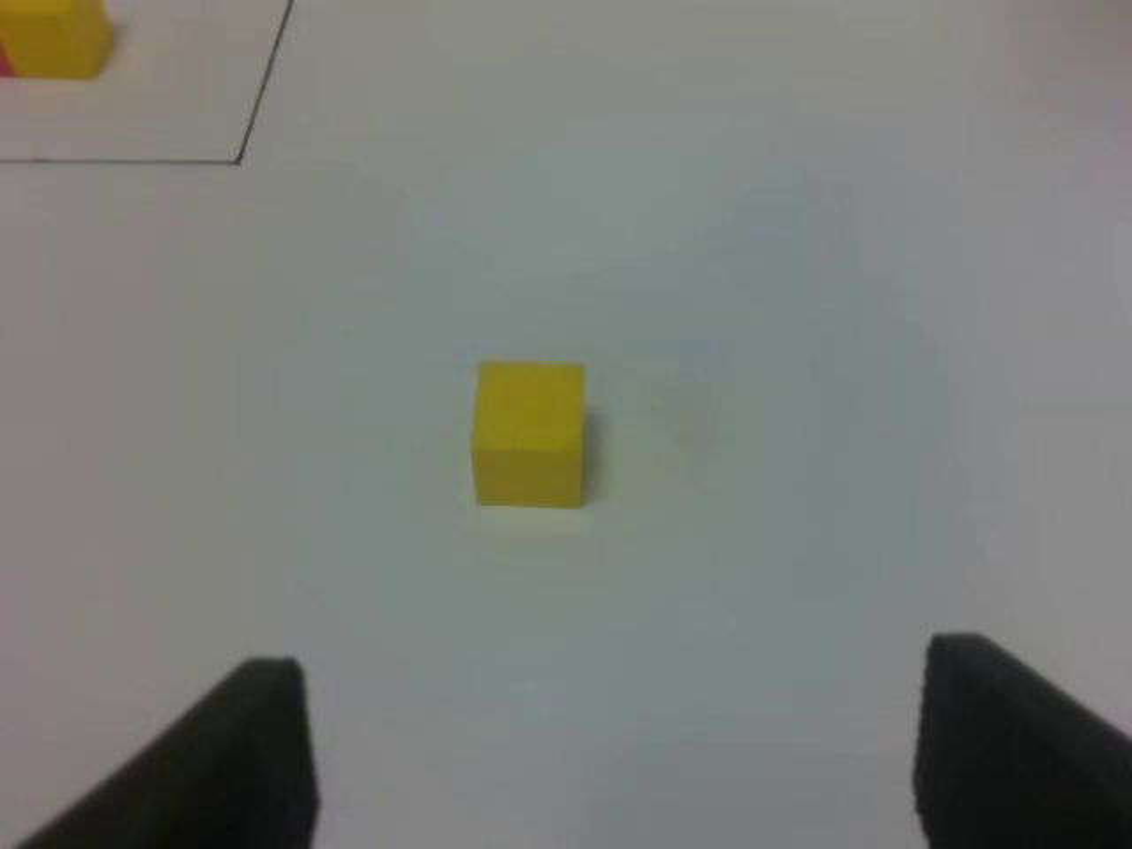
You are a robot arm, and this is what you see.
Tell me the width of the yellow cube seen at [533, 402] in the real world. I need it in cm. From the image, the width of the yellow cube seen at [533, 402] is estimated at 3.9 cm.
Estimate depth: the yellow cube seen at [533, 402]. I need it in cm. Looking through the camera, the yellow cube seen at [533, 402] is about 39.1 cm away.
